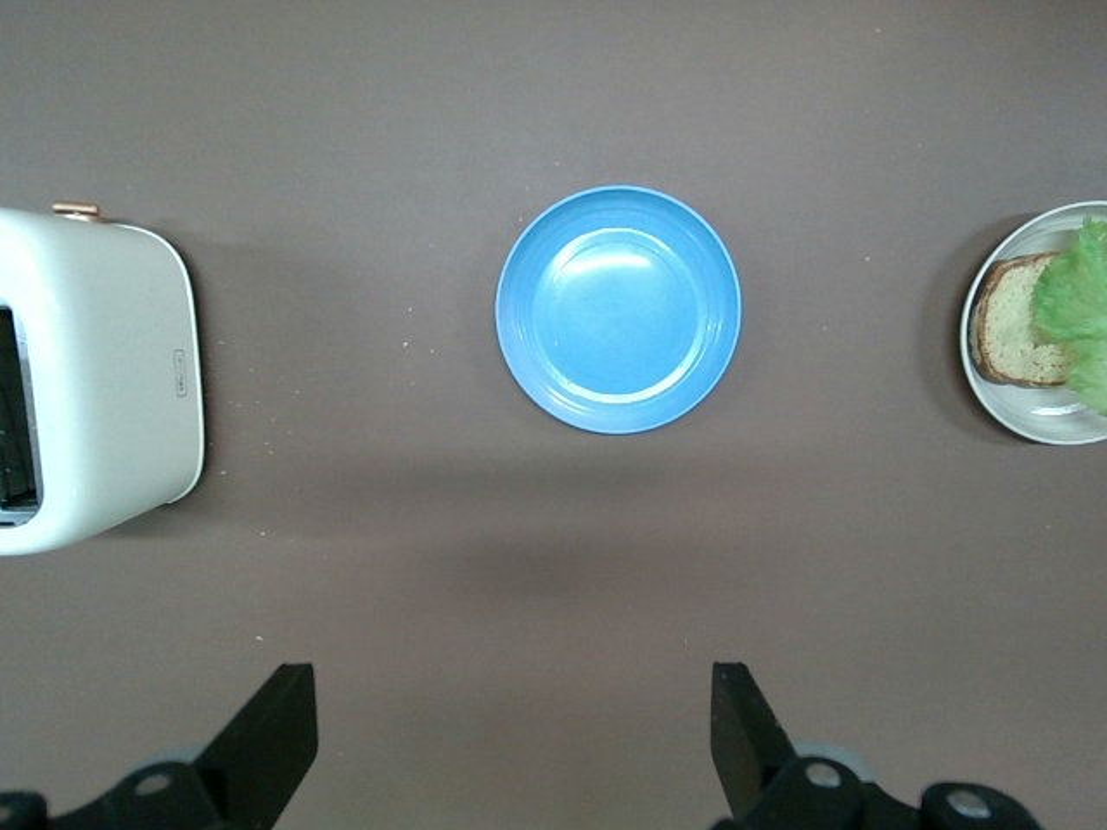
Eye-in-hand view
> Moving the blue plate seen at (620, 294) toward the white toaster: is that a move to the left or to the right in this view?
[a] right
[b] left
[b]
> Would a person carrying the blue plate seen at (620, 294) over to the slice have to move it toward the right or the left side of the photo?
[a] right
[b] left
[a]
> Based on the photo, is the blue plate seen at (620, 294) too wide to grip with fingers that open to 10 inches?
[a] No
[b] Yes
[a]
